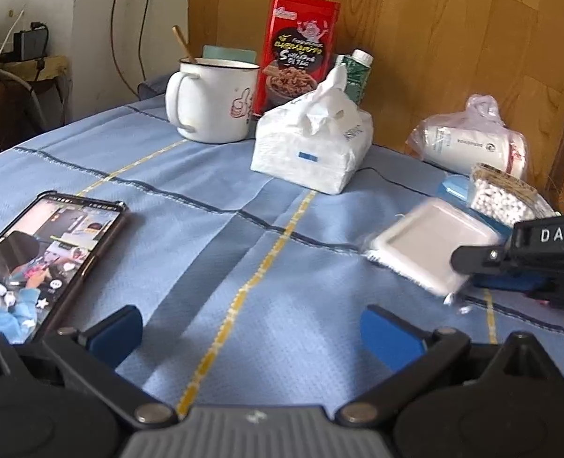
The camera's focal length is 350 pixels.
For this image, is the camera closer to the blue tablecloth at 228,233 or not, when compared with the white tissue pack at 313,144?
yes

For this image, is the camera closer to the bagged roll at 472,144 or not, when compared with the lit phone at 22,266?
no

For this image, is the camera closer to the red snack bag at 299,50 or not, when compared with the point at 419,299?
no

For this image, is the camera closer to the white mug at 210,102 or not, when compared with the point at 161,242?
no

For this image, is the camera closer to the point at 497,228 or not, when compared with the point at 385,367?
no

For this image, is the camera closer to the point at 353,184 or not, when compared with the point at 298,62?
yes

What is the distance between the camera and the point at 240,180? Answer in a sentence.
The range from the camera to the point at 240,180 is 29.7 cm.

